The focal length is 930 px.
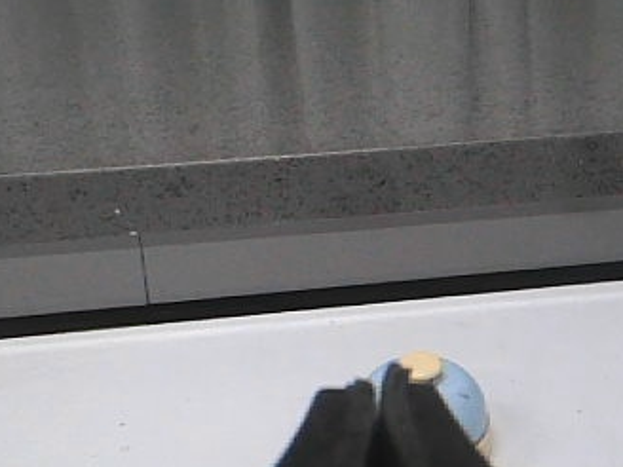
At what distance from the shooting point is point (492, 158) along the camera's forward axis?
51.0cm

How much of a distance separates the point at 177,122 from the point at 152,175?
0.081m

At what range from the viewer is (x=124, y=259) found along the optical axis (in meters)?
0.532

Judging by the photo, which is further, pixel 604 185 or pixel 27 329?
pixel 27 329

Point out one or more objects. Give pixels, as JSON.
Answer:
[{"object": "bell", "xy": [458, 397]}]

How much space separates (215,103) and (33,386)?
0.715ft

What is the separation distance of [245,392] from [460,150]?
17.3 centimetres

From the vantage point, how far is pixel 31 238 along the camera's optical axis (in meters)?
0.514

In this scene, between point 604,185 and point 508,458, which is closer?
point 508,458

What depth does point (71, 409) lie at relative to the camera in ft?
1.534

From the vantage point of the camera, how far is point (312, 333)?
521mm

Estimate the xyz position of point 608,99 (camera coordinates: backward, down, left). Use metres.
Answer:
(-0.562, -0.082, -0.182)

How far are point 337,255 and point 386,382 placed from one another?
0.420m

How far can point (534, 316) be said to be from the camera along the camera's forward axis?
1.708 feet

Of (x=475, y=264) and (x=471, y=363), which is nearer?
(x=471, y=363)

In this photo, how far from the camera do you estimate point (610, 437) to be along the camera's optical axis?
1.370 ft

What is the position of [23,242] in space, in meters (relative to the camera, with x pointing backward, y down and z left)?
(-0.516, 0.005, 0.155)

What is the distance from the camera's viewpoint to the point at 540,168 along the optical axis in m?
0.513
